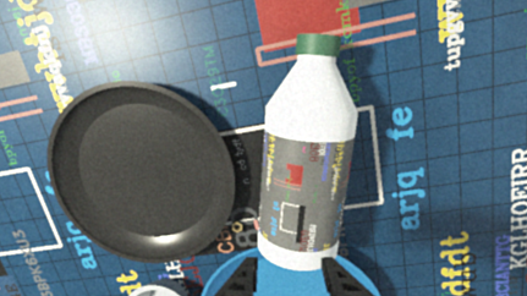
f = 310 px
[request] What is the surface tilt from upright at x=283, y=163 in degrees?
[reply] 58°
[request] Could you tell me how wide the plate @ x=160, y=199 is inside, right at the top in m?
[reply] 0.162 m
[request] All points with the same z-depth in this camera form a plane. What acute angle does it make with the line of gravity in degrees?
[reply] 74°
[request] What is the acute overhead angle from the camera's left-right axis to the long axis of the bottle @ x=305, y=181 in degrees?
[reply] 87°
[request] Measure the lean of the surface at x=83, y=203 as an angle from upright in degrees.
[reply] 59°
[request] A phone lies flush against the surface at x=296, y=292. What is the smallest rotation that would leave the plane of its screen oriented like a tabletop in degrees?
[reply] 0°
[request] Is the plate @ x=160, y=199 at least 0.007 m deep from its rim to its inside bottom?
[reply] Yep
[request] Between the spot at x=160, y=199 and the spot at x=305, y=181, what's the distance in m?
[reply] 0.153 m
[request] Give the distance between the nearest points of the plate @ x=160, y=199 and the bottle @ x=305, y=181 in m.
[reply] 0.026 m
